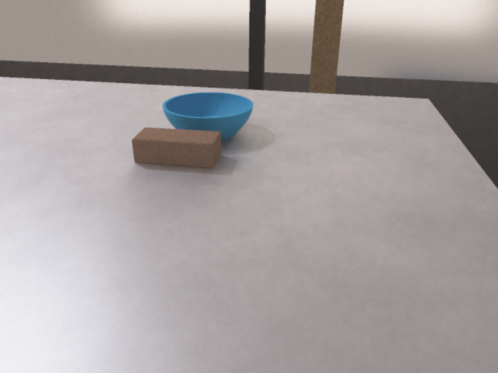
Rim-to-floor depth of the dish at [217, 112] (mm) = 20
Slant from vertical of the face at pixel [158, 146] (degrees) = 0
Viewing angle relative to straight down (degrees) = 63
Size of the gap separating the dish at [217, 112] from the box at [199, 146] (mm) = 13
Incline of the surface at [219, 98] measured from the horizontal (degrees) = 74
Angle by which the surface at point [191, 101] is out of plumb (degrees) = 21
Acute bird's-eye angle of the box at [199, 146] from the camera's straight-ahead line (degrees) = 82
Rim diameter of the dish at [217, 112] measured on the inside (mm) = 77
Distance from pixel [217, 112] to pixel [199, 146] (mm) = 112
